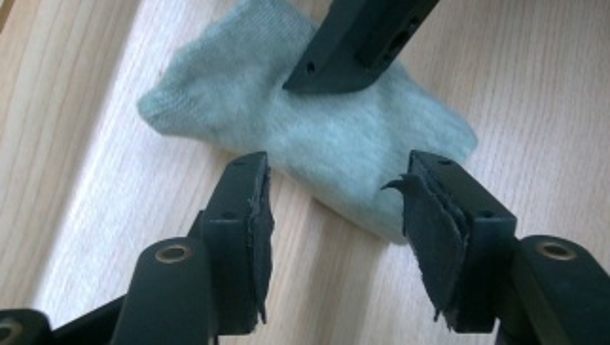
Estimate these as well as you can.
how far is the folded grey sock @ (x=305, y=139) from point (x=188, y=61) in real life 0.04 meters.
Tell me how far into the scene the folded grey sock @ (x=305, y=139) sits, measured from the camera. 0.12 meters.
If you measured from the camera, would point (x=544, y=199) or point (x=188, y=61) be closer? Point (x=188, y=61).
Please tell me the depth of point (x=95, y=162) as seen from the camera. 0.13 meters.
Find out if point (x=499, y=175) is farther than 0.09 meters from the camera
(yes/no) Yes.
For this image, determine the depth of point (x=143, y=285). 0.07 meters.
Find the distance between point (x=544, y=199) and point (x=544, y=230). 0.01 meters.
